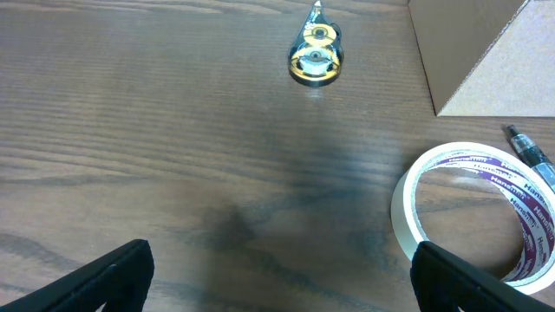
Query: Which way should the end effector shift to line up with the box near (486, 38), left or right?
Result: right
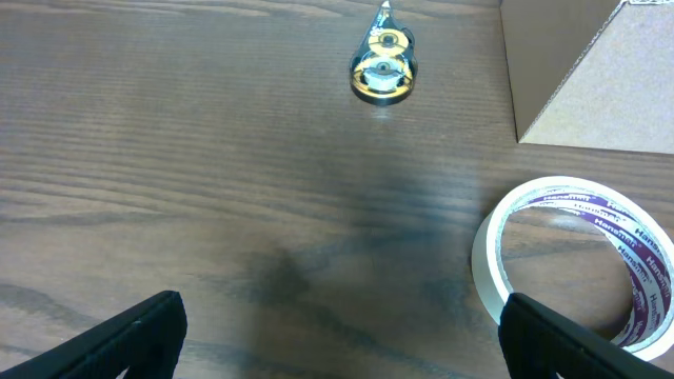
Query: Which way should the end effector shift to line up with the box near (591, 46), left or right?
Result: right
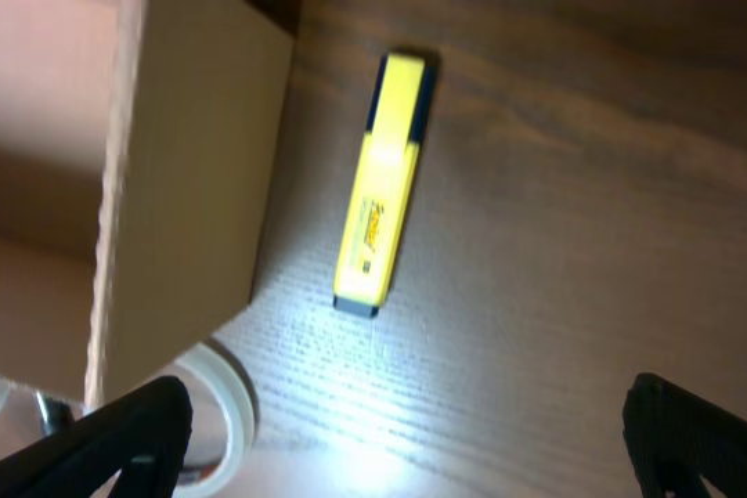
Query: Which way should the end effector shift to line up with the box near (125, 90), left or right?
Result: left
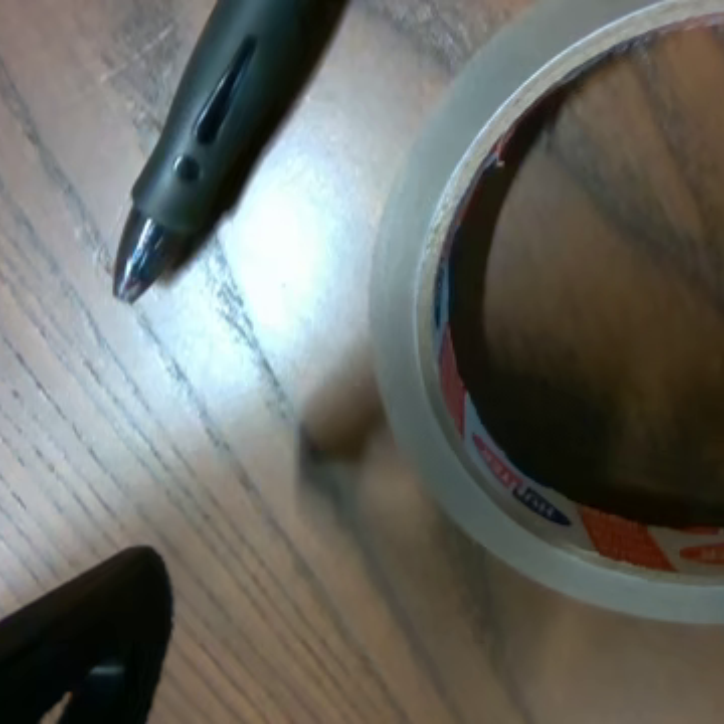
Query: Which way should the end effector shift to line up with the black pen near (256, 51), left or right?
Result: left
